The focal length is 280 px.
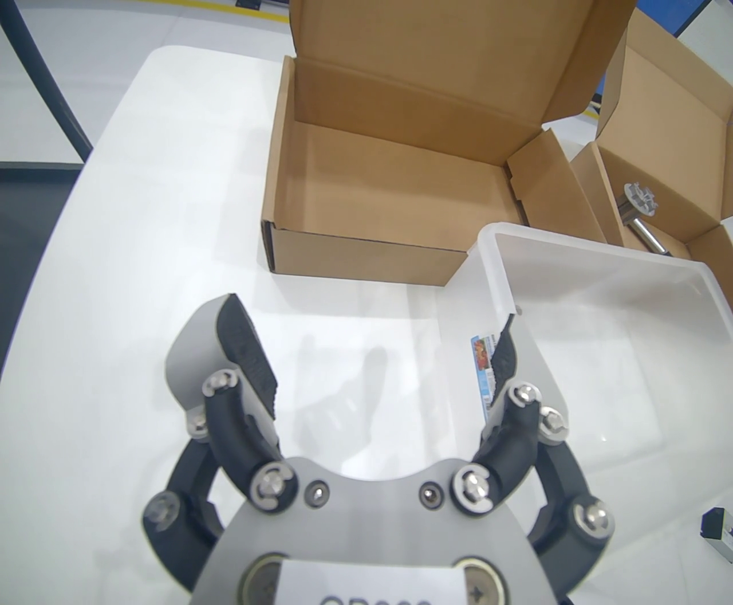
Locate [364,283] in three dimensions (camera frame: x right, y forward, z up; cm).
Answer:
(0.3, 24.8, 1.8)

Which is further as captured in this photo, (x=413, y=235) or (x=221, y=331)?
(x=413, y=235)

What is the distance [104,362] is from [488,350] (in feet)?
0.835

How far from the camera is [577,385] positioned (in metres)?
0.269

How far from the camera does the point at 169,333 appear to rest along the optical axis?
0.193 m

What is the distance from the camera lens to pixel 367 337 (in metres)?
0.229

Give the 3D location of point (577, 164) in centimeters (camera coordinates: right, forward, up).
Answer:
(30.8, 37.1, 19.9)

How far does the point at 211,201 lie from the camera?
243 millimetres

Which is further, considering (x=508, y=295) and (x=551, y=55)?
(x=551, y=55)

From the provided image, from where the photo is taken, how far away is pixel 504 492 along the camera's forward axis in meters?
0.061

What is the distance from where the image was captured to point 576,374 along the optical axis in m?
0.274

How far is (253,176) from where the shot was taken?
0.266 m

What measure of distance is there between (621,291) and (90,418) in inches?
18.93

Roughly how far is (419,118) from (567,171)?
0.586ft

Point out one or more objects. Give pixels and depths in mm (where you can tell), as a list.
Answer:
- white table (114, 259): 203 mm
- clear bin (572, 243)

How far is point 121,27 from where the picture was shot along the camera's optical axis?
125.1 centimetres

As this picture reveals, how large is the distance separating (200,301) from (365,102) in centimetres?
26.5

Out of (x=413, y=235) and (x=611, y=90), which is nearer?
(x=413, y=235)
